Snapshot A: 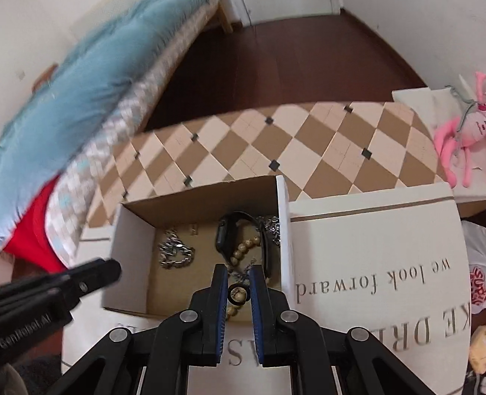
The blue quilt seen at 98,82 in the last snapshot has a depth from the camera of 0.425 m.
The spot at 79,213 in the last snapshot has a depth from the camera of 0.382 m.
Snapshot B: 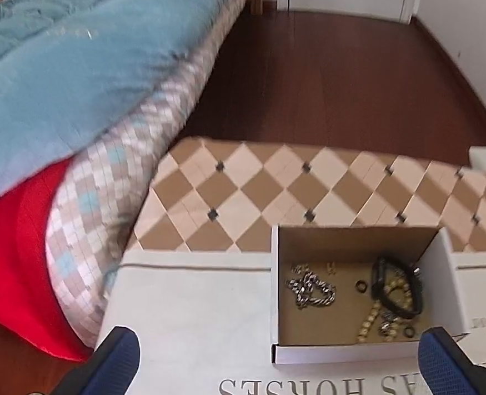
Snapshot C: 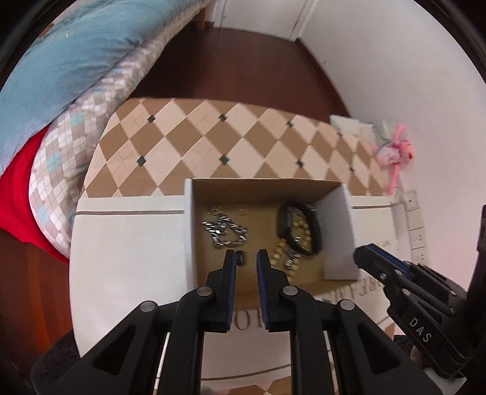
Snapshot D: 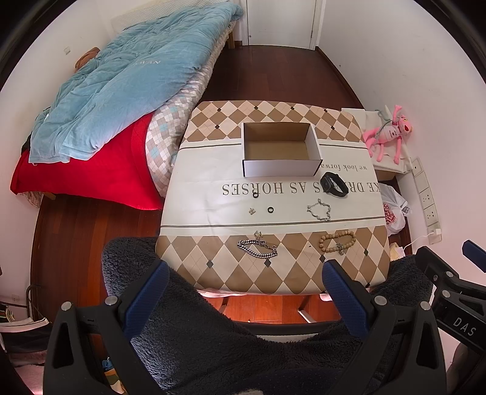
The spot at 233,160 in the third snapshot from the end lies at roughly 0.495 m from the camera.
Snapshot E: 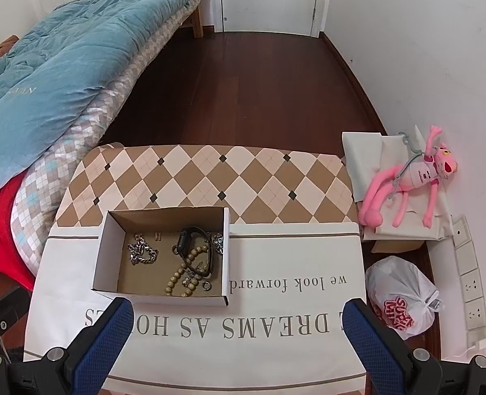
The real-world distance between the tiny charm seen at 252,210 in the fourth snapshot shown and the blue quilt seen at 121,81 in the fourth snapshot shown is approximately 0.583 m.
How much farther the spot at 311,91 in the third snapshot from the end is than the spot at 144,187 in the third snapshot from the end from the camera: 0.912 m.
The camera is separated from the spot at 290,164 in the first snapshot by 0.282 m.
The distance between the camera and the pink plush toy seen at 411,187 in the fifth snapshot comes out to 0.726 m.
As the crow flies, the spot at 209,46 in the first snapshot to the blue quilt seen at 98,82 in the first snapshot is 1.635 m.
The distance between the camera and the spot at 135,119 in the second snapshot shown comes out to 0.552 m.
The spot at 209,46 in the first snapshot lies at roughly 1.680 m from the camera.
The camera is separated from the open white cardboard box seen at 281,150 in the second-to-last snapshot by 0.480 m.
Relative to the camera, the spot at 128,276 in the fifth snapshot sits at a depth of 0.351 m.
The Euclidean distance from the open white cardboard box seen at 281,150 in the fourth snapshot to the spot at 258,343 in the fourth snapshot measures 0.453 m.
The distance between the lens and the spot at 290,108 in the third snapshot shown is 1.006 m.
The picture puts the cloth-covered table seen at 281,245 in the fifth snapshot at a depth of 0.386 m.
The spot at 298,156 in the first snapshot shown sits 0.285 m from the camera.
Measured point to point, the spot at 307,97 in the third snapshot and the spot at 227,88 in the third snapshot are 0.570 m apart.
